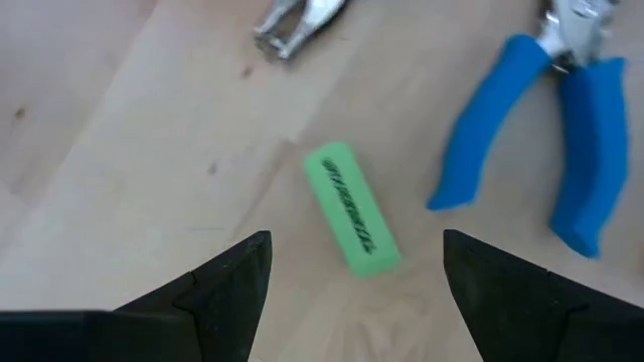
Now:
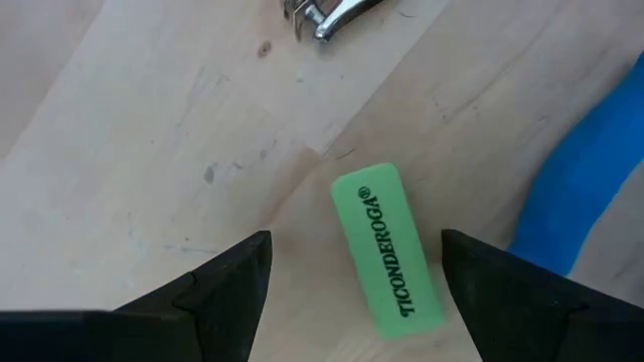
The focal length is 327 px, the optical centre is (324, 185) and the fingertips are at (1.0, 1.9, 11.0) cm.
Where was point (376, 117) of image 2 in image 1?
[331, 112]
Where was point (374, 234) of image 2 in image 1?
[336, 191]
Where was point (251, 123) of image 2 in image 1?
[240, 126]
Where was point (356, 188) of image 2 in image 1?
[320, 159]
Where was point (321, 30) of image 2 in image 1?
[283, 54]
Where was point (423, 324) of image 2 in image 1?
[382, 257]
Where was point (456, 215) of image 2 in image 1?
[398, 175]
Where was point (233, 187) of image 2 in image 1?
[231, 175]
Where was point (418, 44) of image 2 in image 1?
[354, 58]
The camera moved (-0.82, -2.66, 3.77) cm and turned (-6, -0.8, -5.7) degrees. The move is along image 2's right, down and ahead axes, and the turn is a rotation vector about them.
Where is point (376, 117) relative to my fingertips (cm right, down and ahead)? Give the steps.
In image 1: (331, 112)
Lens distortion: small
Without the rotation = (331, 112) rotated by (6, 0.8, 5.7) degrees = (345, 76)
Parallax in y = 76 - 117 = -41 px
Pixels from centre = 76 - 185 = -109 px
Depth = (focal length * move down - pixels from centre * move ahead) / parallax = (327 * (-2.66) - (-109) * 3.77) / (-41) = (-869.82 - (-410.93)) / (-41) = -458.89 / (-41) = 11.2 cm
Right of the camera = (x - centre x) * depth / focal length = (376 - 324) * 11.2 / 327 = 1.8 cm
Down from the camera = (y - centre y) * depth / focal length = (117 - 185) * 11.2 / 327 = -2.3 cm
From the fingertips = (right, down, depth) - fingertips = (1.8, -2.3, 11.2) - (1.0, 1.9, 11.0) = (0.8, -4.2, 0.2) cm
Between the fingers? no
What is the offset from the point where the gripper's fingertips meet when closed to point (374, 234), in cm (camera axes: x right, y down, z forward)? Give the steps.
In image 1: (336, 191)
Lens distortion: small
Without the rotation = (336, 191) rotated by (6, 0.8, 5.7) degrees = (342, 158)
Parallax in y = 158 - 234 = -76 px
Pixels from centre = 158 - 185 = -27 px
Depth = (focal length * move down - pixels from centre * move ahead) / parallax = (327 * (-2.66) - (-27) * 3.77) / (-76) = (-869.82 - (-101.79)) / (-76) = -768.03 / (-76) = 10.1 cm
Right of the camera = (x - centre x) * depth / focal length = (374 - 324) * 10.1 / 327 = 1.5 cm
Down from the camera = (y - centre y) * depth / focal length = (234 - 185) * 10.1 / 327 = 1.5 cm
From the fingertips = (right, down, depth) - fingertips = (1.5, 1.5, 10.1) - (1.0, 1.9, 11.0) = (0.5, -0.4, -0.9) cm
Between the fingers? yes
